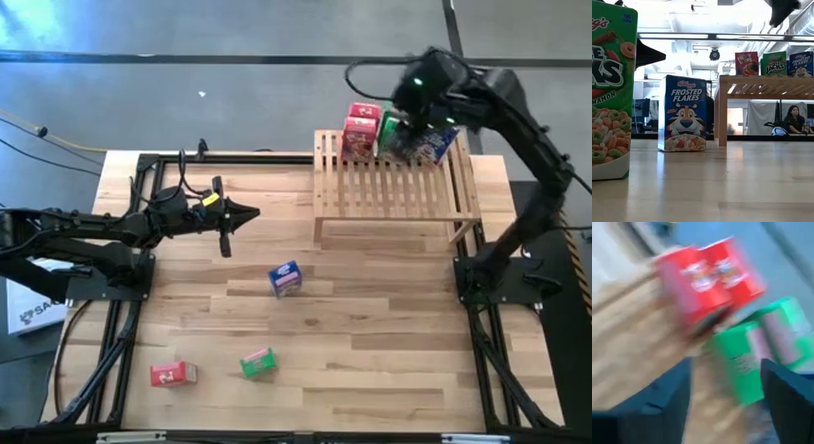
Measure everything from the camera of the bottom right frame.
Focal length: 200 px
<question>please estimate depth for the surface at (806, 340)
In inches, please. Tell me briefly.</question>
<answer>The depth of the surface at (806, 340) is 8.0 inches.</answer>
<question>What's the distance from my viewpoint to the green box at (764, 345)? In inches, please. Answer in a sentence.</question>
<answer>The distance between the lens and the green box at (764, 345) is 7.8 inches.</answer>
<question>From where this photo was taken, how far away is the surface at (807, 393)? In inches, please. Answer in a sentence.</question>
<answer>The camera sees the surface at (807, 393) at a depth of 2.6 inches.</answer>
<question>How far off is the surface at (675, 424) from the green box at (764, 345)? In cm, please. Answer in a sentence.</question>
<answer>The distance from the green box at (764, 345) to the surface at (675, 424) is 14.4 centimetres.</answer>
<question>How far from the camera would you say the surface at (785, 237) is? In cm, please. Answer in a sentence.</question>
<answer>The surface at (785, 237) lies at roughly 177.6 centimetres from the camera.</answer>
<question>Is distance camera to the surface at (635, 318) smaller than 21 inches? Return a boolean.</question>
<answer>True</answer>
